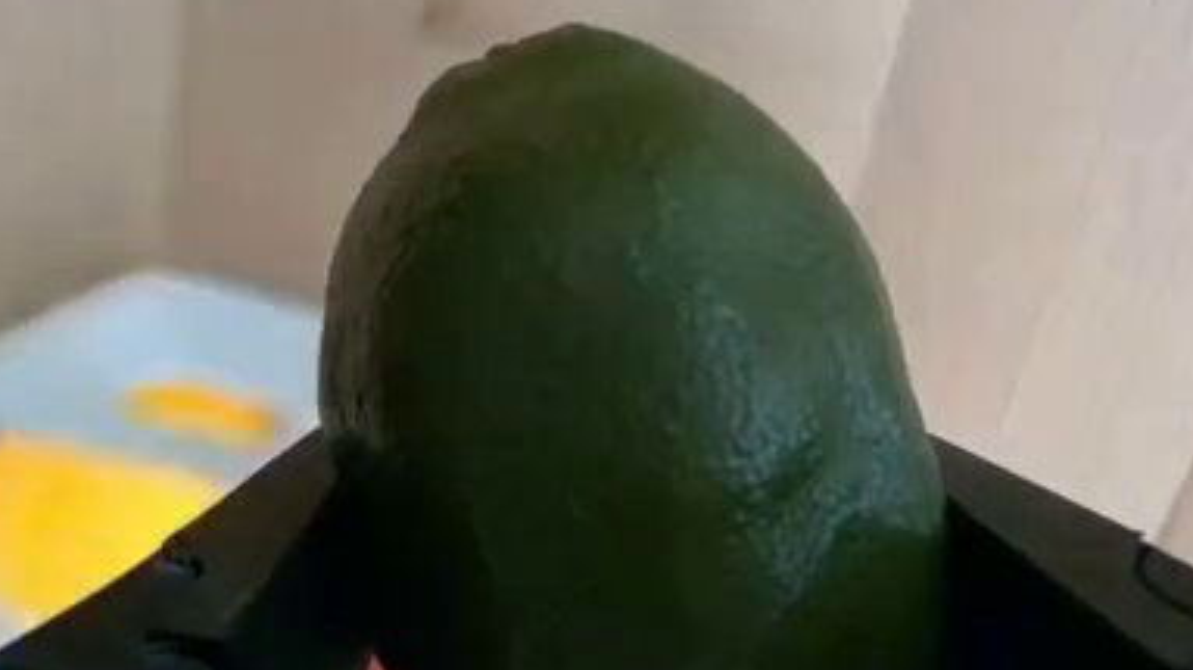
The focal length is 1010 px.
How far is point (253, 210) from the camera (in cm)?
21.2
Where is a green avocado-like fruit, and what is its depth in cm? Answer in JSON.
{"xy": [630, 447], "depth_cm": 7.3}
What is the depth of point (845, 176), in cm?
20.8
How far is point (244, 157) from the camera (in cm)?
20.9
